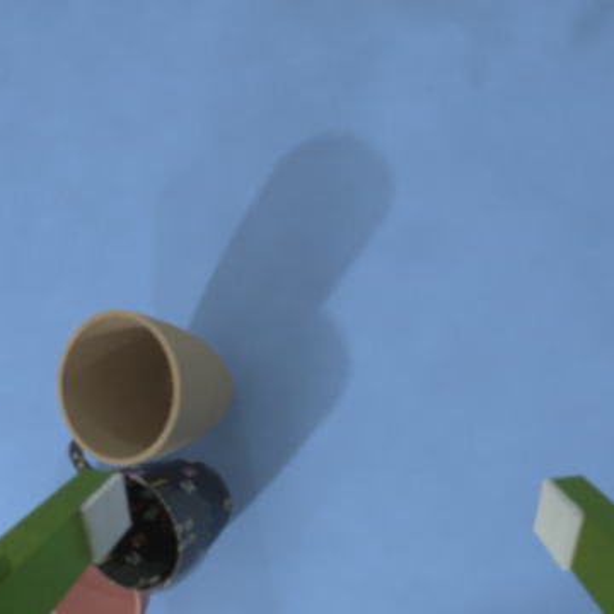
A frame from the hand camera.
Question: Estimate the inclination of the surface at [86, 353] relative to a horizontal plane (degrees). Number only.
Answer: 89

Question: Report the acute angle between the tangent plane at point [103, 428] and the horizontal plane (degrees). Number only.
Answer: 88

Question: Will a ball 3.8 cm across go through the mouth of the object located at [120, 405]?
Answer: Yes

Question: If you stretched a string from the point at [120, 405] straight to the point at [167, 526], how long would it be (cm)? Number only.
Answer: 10.9

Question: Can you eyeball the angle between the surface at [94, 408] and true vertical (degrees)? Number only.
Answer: 2

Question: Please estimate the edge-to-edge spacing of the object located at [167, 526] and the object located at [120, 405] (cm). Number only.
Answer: 0.8

